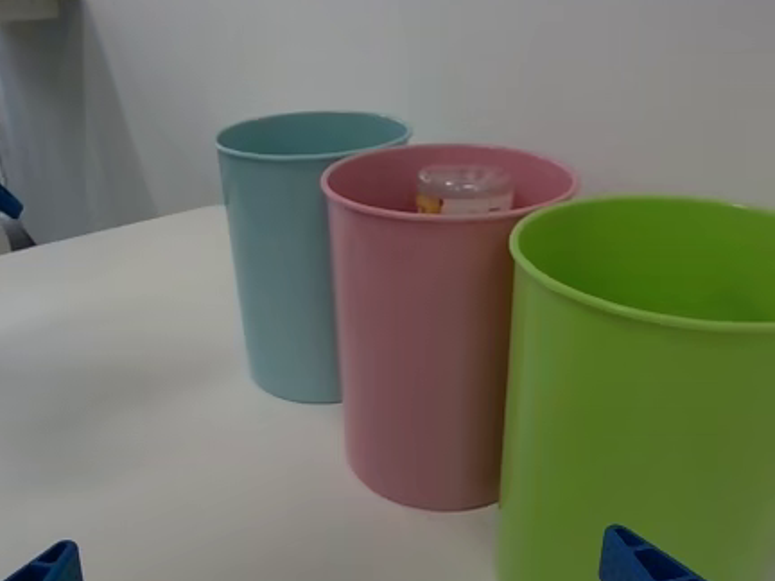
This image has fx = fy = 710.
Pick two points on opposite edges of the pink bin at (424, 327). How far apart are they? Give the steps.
True size ≈ 26.3 cm
Edge pixels: (371, 486), (459, 145)
Apparent size = √((459 − 371)² + (486 − 145)²) = 352 px
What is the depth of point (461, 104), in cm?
61.9
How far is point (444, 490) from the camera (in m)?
0.467
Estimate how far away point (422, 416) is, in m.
0.439
